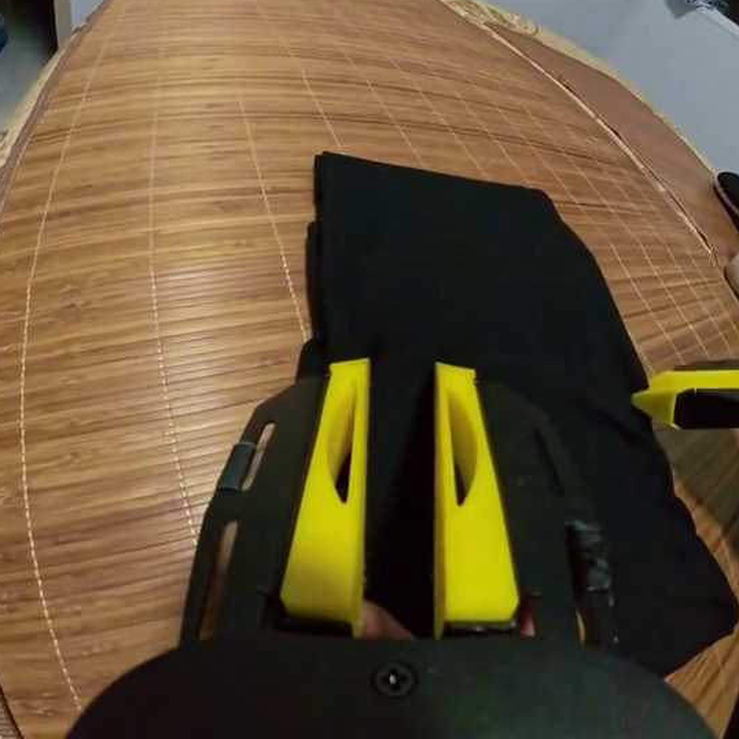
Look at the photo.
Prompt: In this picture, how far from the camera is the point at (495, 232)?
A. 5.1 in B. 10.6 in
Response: B.

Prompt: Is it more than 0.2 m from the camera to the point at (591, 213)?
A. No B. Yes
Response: B.

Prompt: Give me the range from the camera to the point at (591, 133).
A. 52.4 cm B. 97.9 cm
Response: A.

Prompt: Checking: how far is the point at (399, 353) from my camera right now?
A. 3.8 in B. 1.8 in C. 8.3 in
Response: C.

